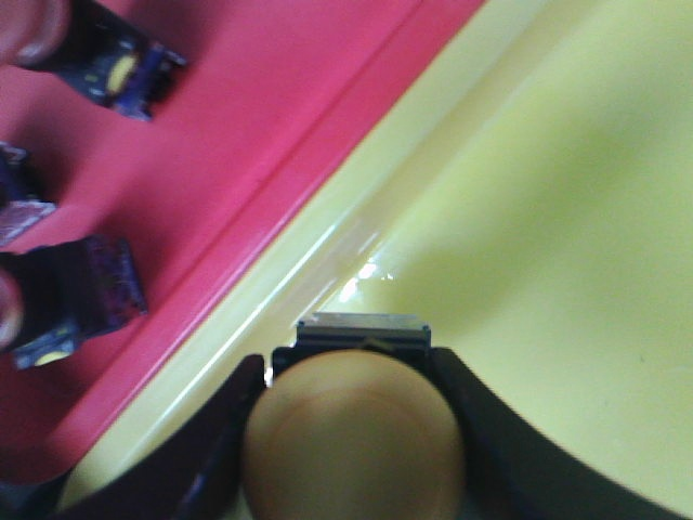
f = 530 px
Question: Quick one: the point at (80,232) or the point at (428,122), which is farther out from the camera?
Answer: the point at (80,232)

Question: Quick one: the point at (338,385) or the point at (623,135), which is farther out from the camera?
Answer: the point at (623,135)

Question: How much distance lies between the point at (649,224) and the point at (623,135), point to point? No need to be exact.
Answer: 3cm

Question: Along the viewing direction, how far away is the point at (442,276)? No need to be exact.
Answer: 20cm

Question: Can you tell how far the point at (649,224) is from the camera? No need to be exact.
Answer: 18cm

Question: Depth of the point at (670,250) from the viewer? No need to be exact.
Answer: 18cm

